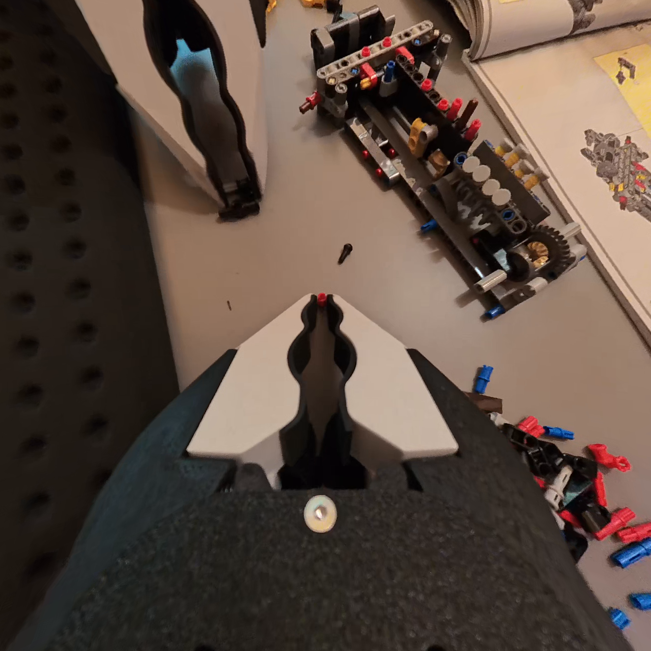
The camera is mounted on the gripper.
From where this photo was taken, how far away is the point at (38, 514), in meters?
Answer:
0.11 m, roughly.
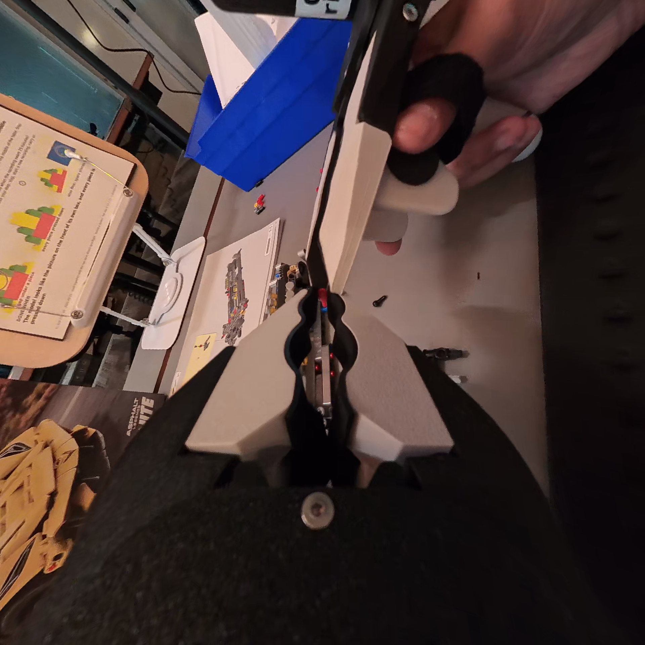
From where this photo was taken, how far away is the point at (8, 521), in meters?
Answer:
0.28 m, roughly.
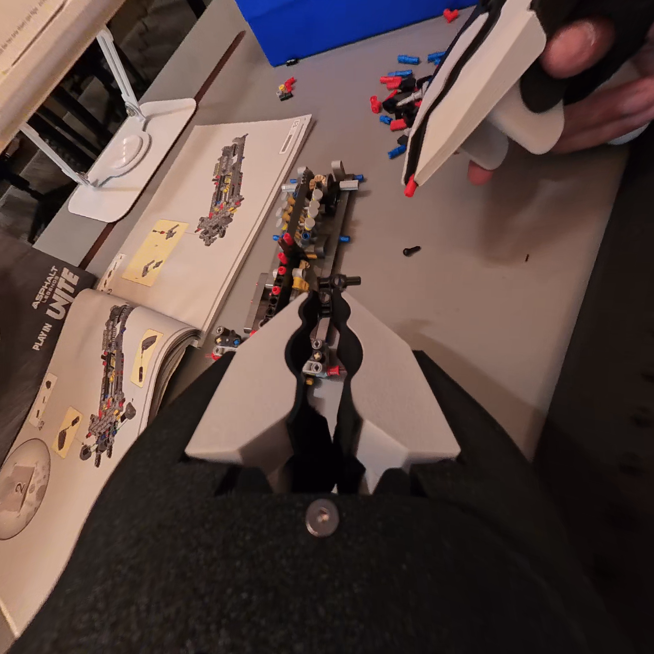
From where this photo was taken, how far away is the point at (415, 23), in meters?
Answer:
0.30 m, roughly.
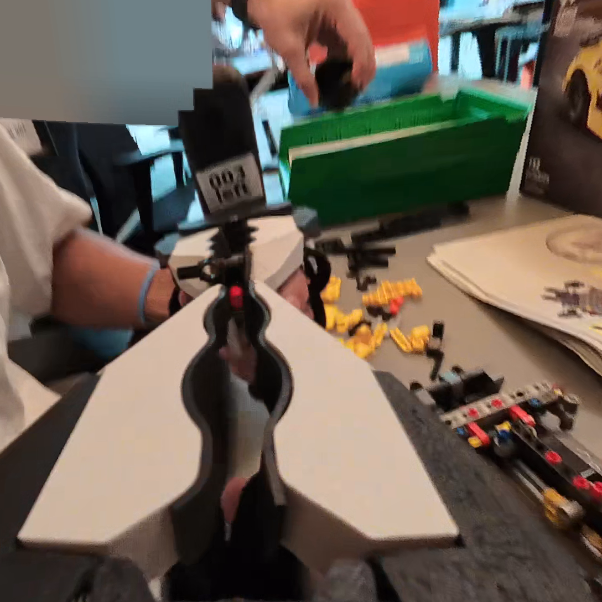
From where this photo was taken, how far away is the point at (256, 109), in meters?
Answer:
1.57 m, roughly.
